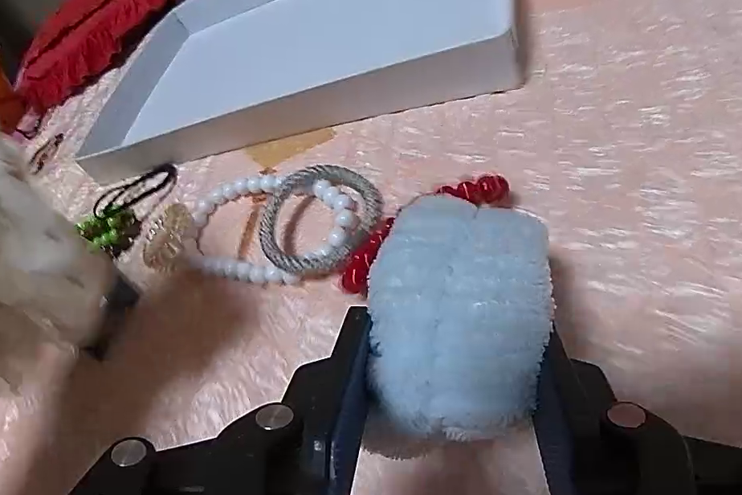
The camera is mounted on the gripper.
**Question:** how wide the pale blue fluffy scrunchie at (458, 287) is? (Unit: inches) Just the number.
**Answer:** 1.6

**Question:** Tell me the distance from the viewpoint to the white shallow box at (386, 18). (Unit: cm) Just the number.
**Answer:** 32.8

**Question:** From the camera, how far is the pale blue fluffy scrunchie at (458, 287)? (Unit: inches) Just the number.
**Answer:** 4.1

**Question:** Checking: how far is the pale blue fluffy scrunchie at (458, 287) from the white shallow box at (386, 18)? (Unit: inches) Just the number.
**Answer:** 10.6

